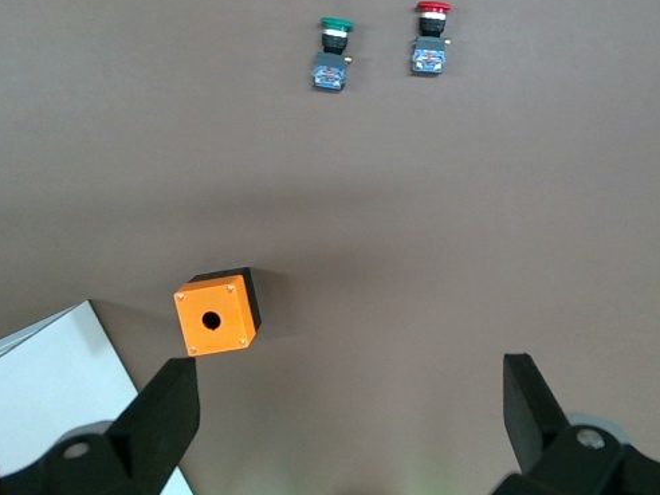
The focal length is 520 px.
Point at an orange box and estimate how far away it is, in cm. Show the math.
Position in the image: (216, 303)
Edges: (209, 274), (226, 350)
Size in the image = sqrt((226 - 209)^2 + (350 - 274)^2) = 78 px
Actual size: about 9.0 cm
Distance = focal length * actual size / size in the image = 520 * 9.0 / 78 = 60.0 cm
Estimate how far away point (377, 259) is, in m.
0.640
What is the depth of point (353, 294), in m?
0.647
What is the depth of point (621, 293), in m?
0.640
